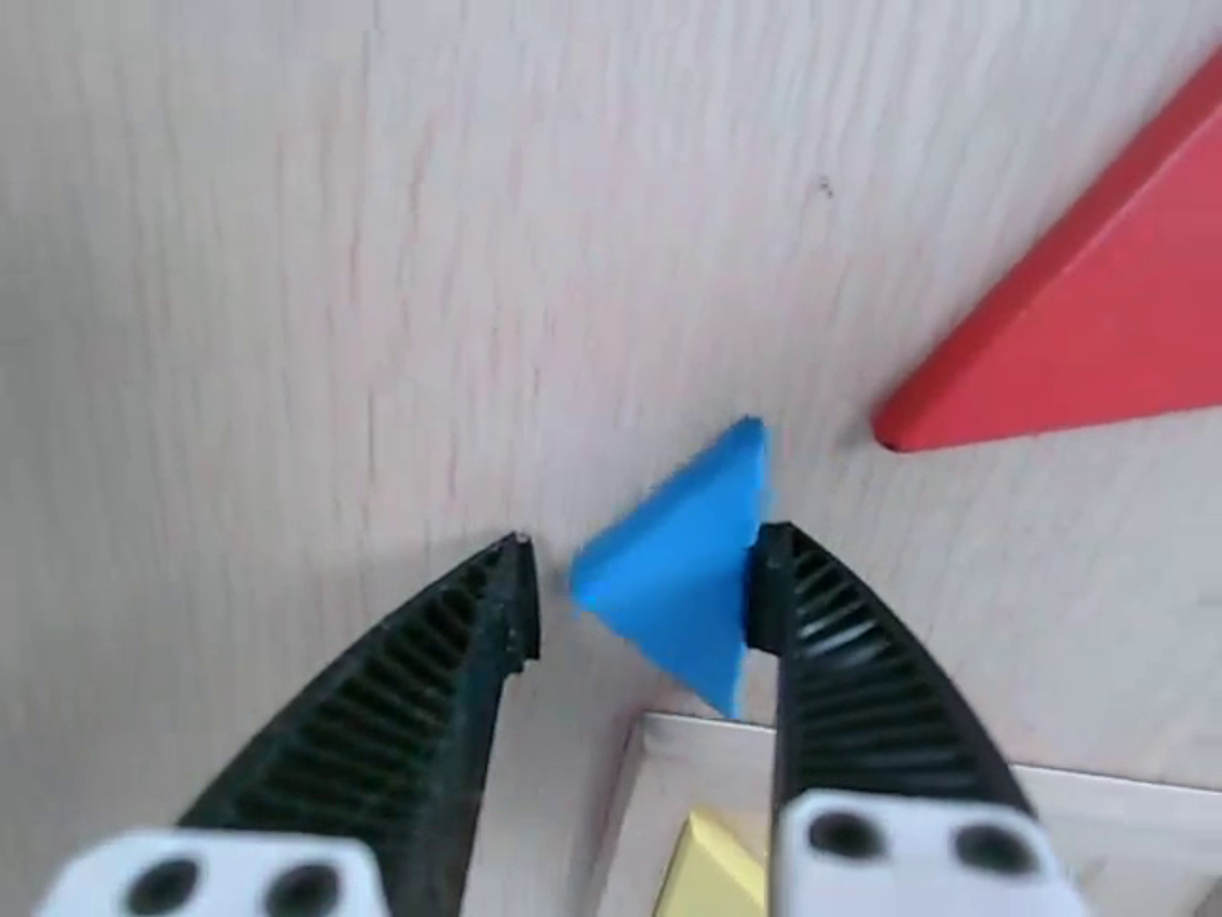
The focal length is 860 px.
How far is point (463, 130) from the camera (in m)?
0.098
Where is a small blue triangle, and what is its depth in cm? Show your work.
Position in the image: (673, 558)
Endpoints: (586, 545), (748, 568)
Apparent span = √((748 - 586)² + (568 - 545)²) = 164 px
Actual span ≈ 2.3 cm
Distance from the camera = focal length × actual span / apparent span = 860 × 2.3 / 164 = 12.1 cm
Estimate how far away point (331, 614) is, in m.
0.128
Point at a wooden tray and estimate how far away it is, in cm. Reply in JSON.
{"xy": [718, 759], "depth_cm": 13.6}
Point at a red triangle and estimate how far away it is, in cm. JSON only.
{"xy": [1070, 344], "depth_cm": 10.4}
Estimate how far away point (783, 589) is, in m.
0.108
